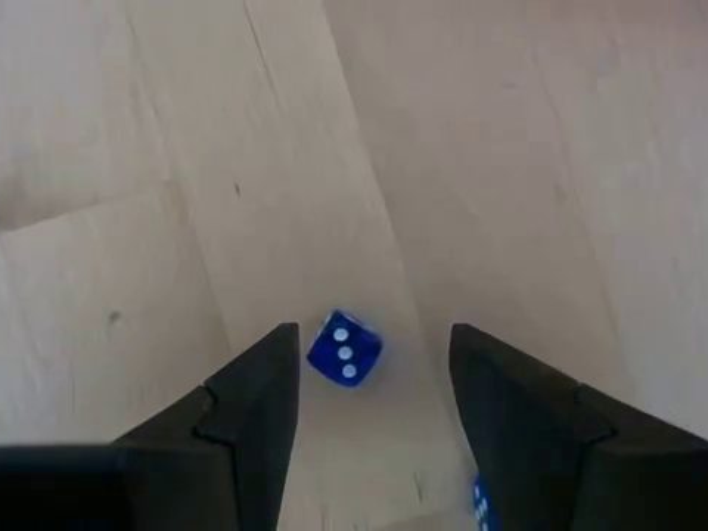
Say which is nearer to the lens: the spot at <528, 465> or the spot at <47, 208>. The spot at <528, 465>
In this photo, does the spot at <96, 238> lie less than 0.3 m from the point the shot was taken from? Yes
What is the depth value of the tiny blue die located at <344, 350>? ~0.108 m
